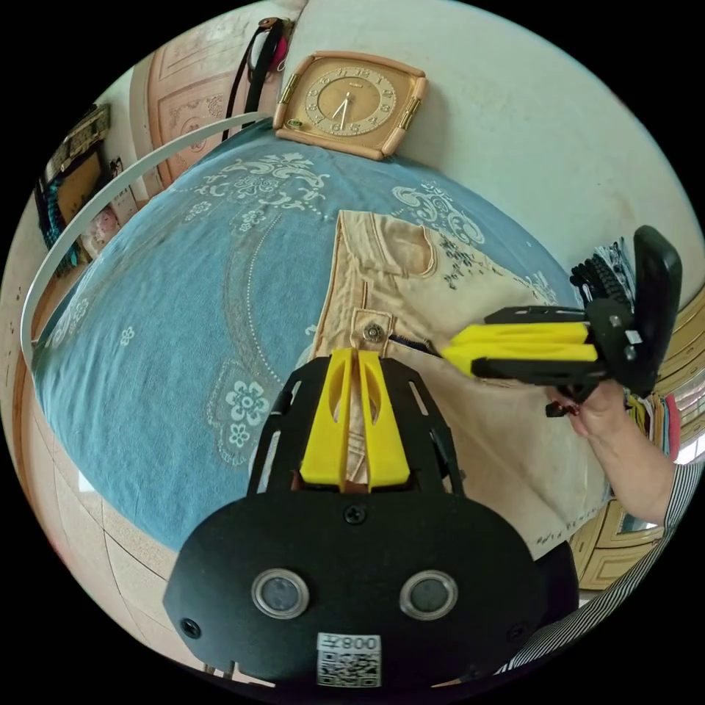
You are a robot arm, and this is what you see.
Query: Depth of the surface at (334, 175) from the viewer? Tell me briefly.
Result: I'd estimate 0.43 metres.
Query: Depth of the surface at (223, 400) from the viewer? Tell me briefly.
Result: I'd estimate 0.20 metres.
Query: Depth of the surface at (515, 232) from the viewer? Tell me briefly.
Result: I'd estimate 0.61 metres.
